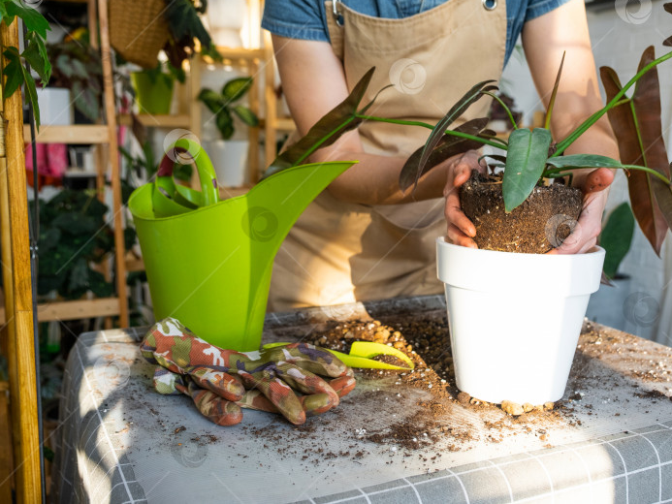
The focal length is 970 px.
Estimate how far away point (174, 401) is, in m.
1.04
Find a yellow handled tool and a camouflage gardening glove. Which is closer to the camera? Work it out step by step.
Yellow handled tool: at (365, 354), depth ≈ 117.5 cm
Camouflage gardening glove: at (245, 376), depth ≈ 103.1 cm
Compare the depths: 103.1 < 117.5
Closer to the camera: camouflage gardening glove
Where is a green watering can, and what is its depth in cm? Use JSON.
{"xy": [219, 243], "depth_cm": 108.6}
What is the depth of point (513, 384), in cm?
102.5
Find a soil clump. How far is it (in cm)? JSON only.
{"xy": [523, 219], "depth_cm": 99.8}
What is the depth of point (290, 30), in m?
1.47
